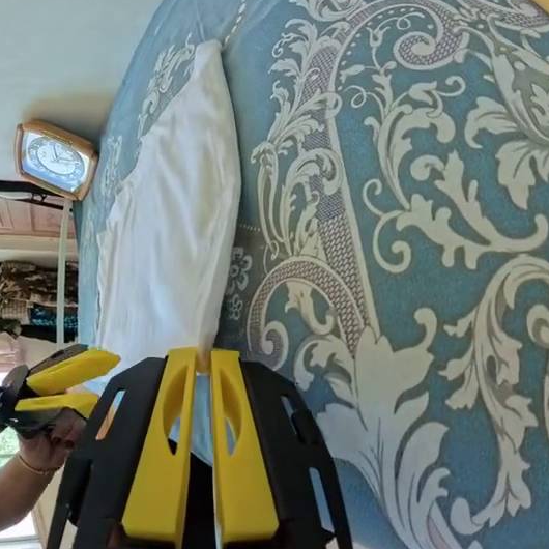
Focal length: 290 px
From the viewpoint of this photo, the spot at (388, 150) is 165 mm away.
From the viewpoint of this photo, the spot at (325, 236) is 193 mm away.
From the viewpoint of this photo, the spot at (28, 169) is 1107 mm away.
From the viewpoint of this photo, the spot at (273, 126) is 251 mm away.
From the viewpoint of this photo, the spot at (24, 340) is 2546 mm away.
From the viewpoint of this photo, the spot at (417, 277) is 142 mm away.
